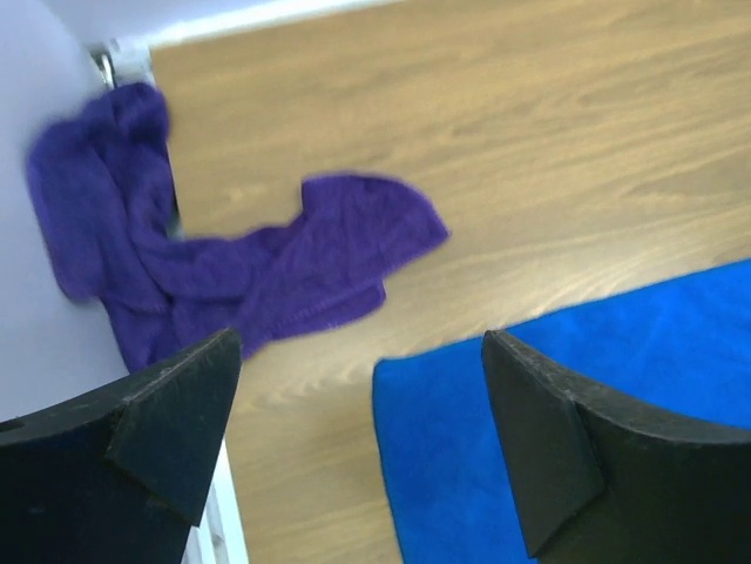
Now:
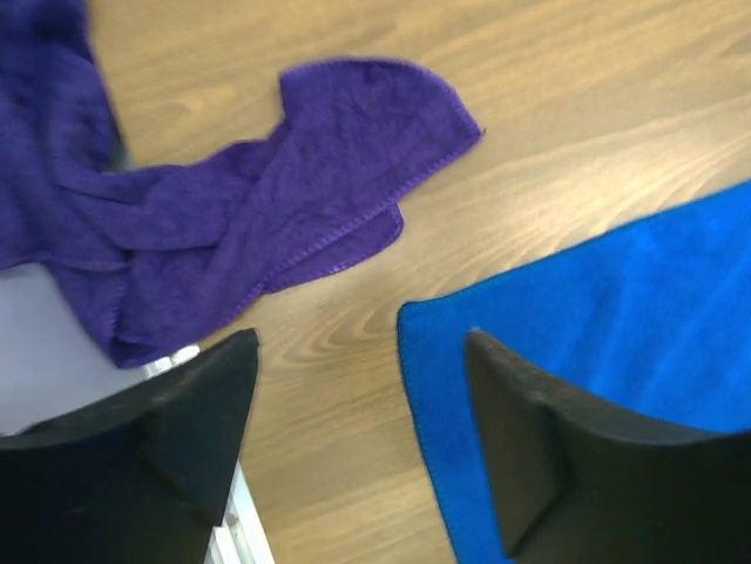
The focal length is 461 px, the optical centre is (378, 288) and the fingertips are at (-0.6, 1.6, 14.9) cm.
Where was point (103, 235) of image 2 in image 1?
[156, 284]
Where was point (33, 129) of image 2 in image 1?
[123, 203]
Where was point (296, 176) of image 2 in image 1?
[308, 253]
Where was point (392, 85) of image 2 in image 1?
[385, 195]
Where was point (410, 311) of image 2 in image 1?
[384, 366]
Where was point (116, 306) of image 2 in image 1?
[153, 341]
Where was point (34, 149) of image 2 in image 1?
[123, 217]
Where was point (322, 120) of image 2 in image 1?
[331, 215]
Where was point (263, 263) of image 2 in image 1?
[274, 315]
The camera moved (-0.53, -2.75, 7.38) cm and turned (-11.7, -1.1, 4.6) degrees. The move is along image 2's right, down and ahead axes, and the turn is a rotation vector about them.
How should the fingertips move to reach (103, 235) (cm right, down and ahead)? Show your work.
Same point in image 1: (156, 284)
Lens distortion: small
With the camera's turn undone = (156, 284) rotated by (11.7, 1.1, -4.6) degrees = (159, 207)
Parallax in x = 159 − 103 = 56 px
Pixels from centre = 159 − 378 = -219 px
Depth = (focal length × move right − pixels from centre × move ahead) ÷ parallax = (461 × (-0.53) − (-219) × 7.38) ÷ 56 = (-244.33 − (-1616.22)) ÷ 56 = 1371.89 ÷ 56 = 24.5 cm
Right of the camera ≈ -14.8 cm
Down from the camera ≈ -2.9 cm
Offset = (right, down, depth) − fingertips = (-14.8, -2.9, 24.5) − (-0.6, 1.6, 14.9) = (-14.2, -4.5, 9.6) cm
Between the fingers? no
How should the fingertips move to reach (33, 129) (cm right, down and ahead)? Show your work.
Same point in image 1: (123, 203)
Lens distortion: small
With the camera's turn undone = (123, 203) rotated by (11.7, 1.1, -4.6) degrees = (110, 124)
Parallax in x = 110 − 33 = 77 px
Pixels from centre = 110 − 378 = -268 px
Depth = (focal length × move right − pixels from centre × move ahead) ÷ parallax = (461 × (-0.53) − (-268) × 7.38) ÷ 77 = (-244.33 − (-1977.84)) ÷ 77 = 1733.51 ÷ 77 = 22.5 cm
Right of the camera ≈ -17.1 cm
Down from the camera ≈ -7.9 cm
Offset = (right, down, depth) − fingertips = (-17.1, -7.9, 22.5) − (-0.6, 1.6, 14.9) = (-16.5, -9.5, 7.6) cm
Between the fingers? no
